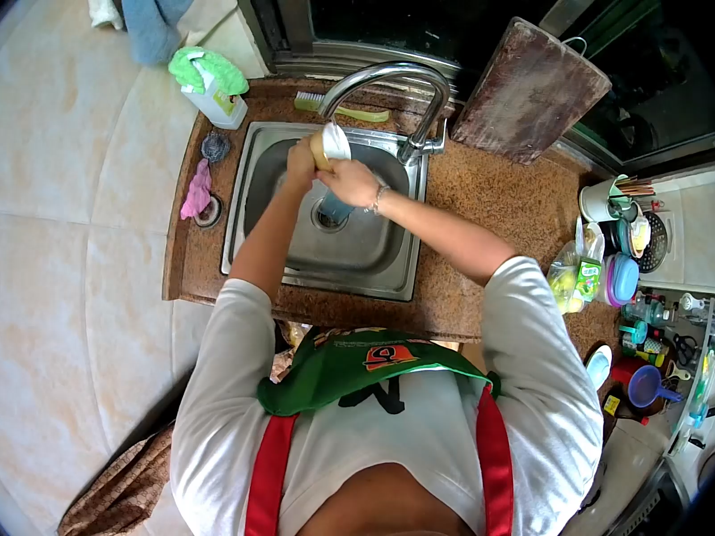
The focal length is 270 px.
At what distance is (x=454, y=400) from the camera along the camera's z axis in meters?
0.21

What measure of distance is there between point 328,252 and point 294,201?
1.327 ft

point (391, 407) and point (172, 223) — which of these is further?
point (172, 223)

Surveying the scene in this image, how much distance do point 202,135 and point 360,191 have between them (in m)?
0.46

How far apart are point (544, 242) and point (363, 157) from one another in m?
0.54

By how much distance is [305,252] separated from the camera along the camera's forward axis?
810 millimetres

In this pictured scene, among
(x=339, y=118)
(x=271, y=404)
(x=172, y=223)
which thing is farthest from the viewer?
(x=339, y=118)

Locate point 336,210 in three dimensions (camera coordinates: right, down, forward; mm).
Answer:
(-62, -171, 796)

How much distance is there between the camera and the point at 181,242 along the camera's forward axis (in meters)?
0.56

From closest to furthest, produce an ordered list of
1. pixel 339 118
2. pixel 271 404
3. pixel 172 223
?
pixel 271 404 → pixel 172 223 → pixel 339 118

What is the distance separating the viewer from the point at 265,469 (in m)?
0.15

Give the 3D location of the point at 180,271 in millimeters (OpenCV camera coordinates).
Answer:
(-435, 6, 574)

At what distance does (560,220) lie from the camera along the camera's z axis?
62.8cm

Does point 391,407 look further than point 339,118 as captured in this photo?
No

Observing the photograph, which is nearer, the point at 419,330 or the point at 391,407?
the point at 391,407

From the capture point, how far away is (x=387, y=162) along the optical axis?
2.332 ft

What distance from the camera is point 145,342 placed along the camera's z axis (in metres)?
0.45

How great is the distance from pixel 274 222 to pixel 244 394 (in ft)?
0.81

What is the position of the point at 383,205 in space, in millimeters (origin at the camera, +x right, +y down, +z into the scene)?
(39, -90, 388)

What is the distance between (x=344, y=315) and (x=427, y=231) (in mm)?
316

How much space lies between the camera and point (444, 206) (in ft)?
2.01

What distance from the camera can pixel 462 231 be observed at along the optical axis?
341 mm

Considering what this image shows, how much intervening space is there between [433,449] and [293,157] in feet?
1.52
